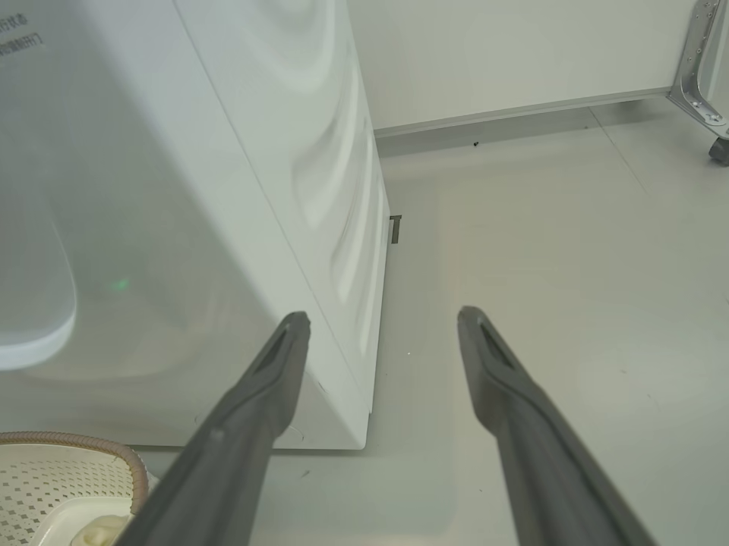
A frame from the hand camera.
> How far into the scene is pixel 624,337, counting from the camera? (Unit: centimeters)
42.4 cm, roughly.
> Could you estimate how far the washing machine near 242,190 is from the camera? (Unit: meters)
It's 0.198 m away.
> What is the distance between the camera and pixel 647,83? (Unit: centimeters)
Roughly 62.8 cm.
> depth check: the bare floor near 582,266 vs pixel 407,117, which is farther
Pixel 407,117 is further away.
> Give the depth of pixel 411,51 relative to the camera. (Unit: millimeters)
Somewhere near 611 mm.
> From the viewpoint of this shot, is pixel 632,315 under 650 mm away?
Yes.
